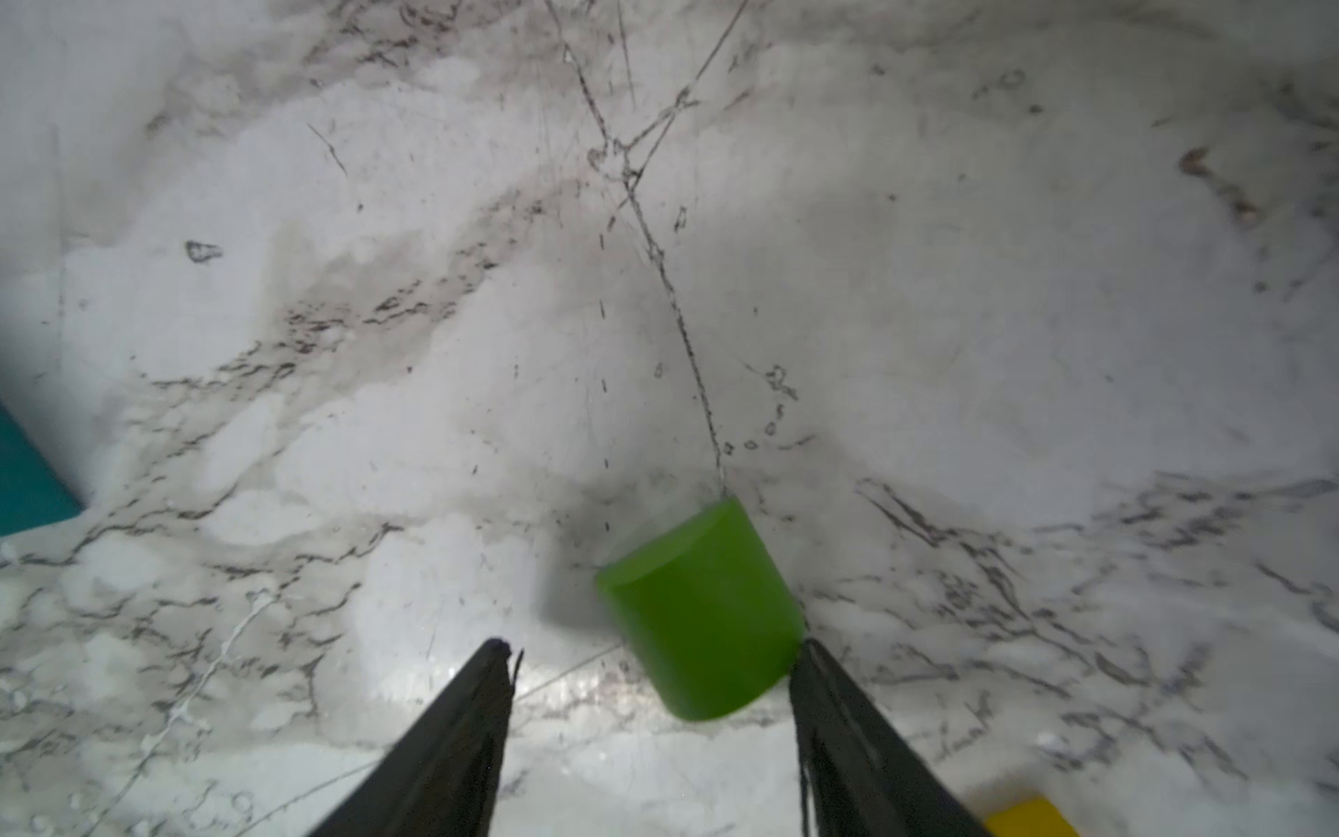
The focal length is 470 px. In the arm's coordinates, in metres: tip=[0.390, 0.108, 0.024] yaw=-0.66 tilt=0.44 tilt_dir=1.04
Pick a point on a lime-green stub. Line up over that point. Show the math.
Lime-green stub: pixel (699, 600)
Where the gripper would land: (658, 677)
Gap right in the picture ≈ 0.008 m
Gap up in the picture ≈ 0.018 m
Picture right, in the arm's axes = (cos(yaw), sin(yaw)) = (cos(-0.66), sin(-0.66)) = (0.790, -0.613)
Picture up, in the arm's axes = (-sin(yaw), cos(yaw)) = (0.613, 0.790)
Move = gap right × picture right + gap up × picture up = 0.008 × (0.790, -0.613) + 0.018 × (0.613, 0.790) = (0.017, 0.009) m
Goal = tip + move = (0.390, 0.108) + (0.017, 0.009) = (0.407, 0.117) m
Distance to move = √(0.017² + 0.009²) = 0.019 m
Lined up already (within 0.02 m)? 0.019 < 0.02, so yes
